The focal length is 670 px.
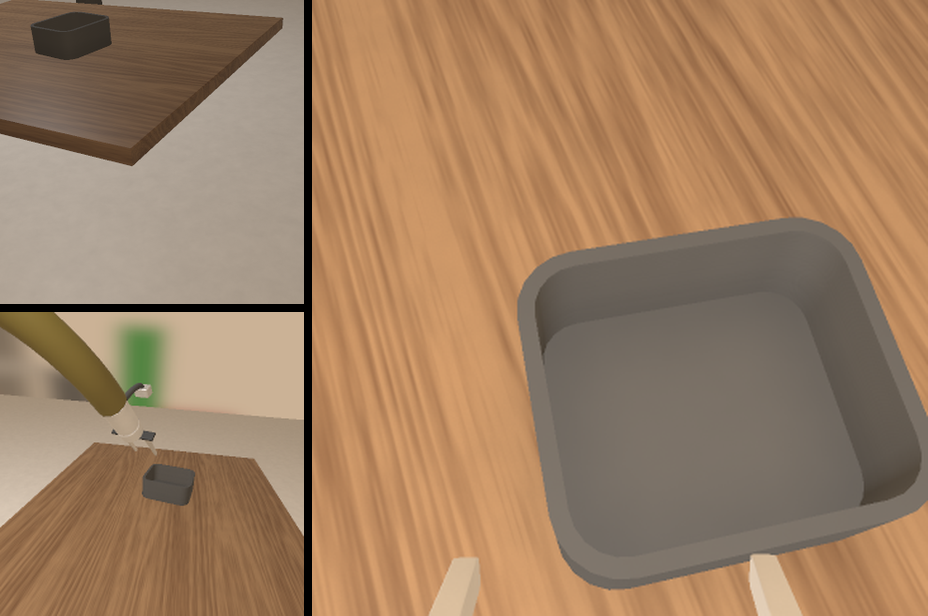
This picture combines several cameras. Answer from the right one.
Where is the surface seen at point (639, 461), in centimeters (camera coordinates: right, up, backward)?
(0.9, -7.0, -30.6)

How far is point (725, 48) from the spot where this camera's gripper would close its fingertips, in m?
0.367

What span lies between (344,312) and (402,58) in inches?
6.83

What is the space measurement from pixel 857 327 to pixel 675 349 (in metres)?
0.087

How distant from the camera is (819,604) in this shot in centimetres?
28.6

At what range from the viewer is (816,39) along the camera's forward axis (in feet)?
1.430

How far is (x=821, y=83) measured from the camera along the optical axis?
41.9 cm

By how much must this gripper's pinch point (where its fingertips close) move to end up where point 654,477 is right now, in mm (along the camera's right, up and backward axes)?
(17, -20, -158)

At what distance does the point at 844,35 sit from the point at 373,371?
35.9cm

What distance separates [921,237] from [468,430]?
0.265 metres

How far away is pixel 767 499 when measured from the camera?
30.1cm

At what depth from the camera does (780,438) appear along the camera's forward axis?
1.030 ft

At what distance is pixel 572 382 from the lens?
32.1 cm

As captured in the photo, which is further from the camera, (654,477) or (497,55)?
(497,55)

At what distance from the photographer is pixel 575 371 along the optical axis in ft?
1.063

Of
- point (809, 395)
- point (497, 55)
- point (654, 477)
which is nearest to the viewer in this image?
point (654, 477)

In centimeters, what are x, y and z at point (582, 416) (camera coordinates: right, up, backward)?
(-1.8, -5.1, -31.4)

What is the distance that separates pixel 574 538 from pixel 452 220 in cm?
19.6

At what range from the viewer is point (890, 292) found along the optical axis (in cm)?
35.5

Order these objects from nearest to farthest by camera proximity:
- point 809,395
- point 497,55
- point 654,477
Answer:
point 654,477
point 809,395
point 497,55

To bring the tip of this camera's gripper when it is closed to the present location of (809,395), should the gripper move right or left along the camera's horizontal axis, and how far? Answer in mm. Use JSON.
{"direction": "right", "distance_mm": 94}

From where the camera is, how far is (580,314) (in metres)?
0.326

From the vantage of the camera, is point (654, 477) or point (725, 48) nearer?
point (654, 477)

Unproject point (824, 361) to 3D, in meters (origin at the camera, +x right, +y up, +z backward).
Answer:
(0.101, -0.027, -0.329)

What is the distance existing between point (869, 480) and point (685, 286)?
0.122m
